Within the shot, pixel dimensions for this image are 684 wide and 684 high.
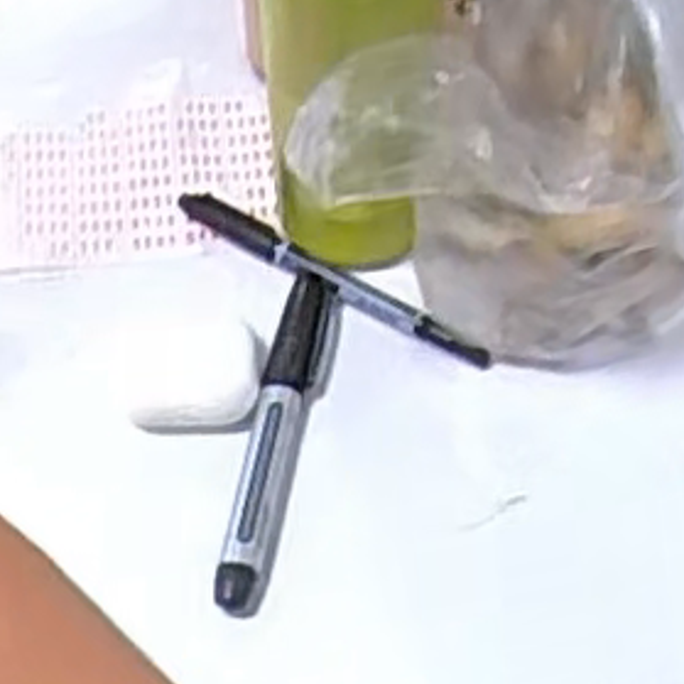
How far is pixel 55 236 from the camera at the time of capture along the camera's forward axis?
654mm

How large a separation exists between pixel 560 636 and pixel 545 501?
4.9 cm

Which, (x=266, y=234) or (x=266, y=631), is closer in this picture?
(x=266, y=631)

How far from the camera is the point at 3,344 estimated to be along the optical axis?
23.77 inches

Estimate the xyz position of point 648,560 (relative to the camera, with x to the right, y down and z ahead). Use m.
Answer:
(0.107, 0.076, 0.554)

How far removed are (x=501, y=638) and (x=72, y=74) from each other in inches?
15.25

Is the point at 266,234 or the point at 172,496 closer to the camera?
the point at 172,496

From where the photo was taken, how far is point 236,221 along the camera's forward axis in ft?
2.092

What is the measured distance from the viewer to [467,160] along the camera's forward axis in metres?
0.505

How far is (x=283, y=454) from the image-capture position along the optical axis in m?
0.565

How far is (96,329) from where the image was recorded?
0.597 m

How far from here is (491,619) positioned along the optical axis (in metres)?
0.546

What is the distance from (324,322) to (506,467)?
91 millimetres

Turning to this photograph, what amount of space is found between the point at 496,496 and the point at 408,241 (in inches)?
4.44

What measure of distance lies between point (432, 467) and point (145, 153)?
0.202 m

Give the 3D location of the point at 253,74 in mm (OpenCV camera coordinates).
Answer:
(-40, -120, 687)

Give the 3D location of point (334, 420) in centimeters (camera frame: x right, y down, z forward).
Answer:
(-0.3, 2.9, 58.4)

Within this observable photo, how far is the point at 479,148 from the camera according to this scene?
1.656 ft

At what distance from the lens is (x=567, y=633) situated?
1.783 feet

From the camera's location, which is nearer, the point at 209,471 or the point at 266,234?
the point at 209,471

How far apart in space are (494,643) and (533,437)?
80 mm
